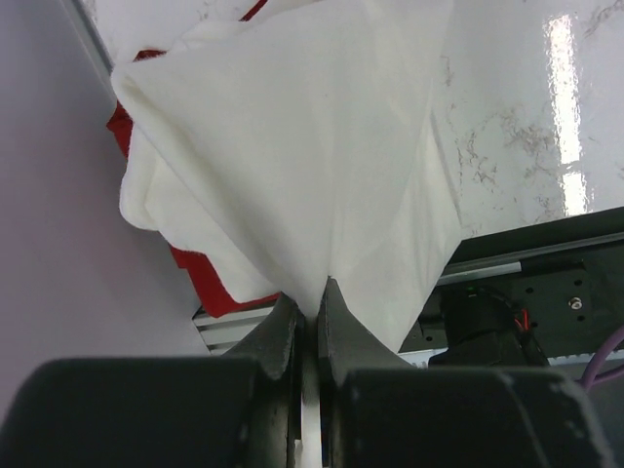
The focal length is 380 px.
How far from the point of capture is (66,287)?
0.312 meters

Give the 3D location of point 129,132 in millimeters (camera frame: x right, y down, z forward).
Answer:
(-176, -97, 353)

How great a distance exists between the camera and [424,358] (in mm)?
415

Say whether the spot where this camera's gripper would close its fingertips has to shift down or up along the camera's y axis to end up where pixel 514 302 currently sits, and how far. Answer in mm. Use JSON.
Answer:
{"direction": "down", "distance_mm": 45}

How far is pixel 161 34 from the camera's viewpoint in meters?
0.324

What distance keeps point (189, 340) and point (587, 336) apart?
16.51 inches

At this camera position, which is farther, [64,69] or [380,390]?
[64,69]

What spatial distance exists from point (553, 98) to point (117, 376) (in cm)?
34.7

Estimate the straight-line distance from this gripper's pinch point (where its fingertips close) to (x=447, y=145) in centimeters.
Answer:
22.5

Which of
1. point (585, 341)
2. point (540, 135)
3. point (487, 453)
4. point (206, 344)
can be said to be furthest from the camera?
point (206, 344)

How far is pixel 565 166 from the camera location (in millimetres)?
311

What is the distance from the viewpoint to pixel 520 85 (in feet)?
0.957

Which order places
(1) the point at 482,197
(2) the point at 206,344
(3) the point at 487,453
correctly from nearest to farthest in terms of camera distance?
(3) the point at 487,453
(1) the point at 482,197
(2) the point at 206,344

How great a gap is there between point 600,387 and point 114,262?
0.506 meters

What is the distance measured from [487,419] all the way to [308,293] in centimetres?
9.1

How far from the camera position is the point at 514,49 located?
28.2 cm

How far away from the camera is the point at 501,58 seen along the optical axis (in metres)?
0.286

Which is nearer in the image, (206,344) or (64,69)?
(64,69)

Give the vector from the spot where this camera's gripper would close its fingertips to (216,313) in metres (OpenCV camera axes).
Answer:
(-0.104, 0.063, 0.253)

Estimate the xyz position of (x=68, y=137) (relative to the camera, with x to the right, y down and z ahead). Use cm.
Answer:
(-22.6, -8.9, 34.3)

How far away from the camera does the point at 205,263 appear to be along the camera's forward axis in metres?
0.386

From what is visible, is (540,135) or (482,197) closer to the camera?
(540,135)

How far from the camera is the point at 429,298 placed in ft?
1.250

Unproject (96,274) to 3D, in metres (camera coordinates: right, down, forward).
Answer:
(-0.199, 0.035, 0.341)

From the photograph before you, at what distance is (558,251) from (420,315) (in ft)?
0.459

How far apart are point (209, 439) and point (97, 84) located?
0.430m

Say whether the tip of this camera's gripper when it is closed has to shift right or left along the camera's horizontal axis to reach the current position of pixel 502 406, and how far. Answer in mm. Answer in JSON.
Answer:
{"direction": "right", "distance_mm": 17}
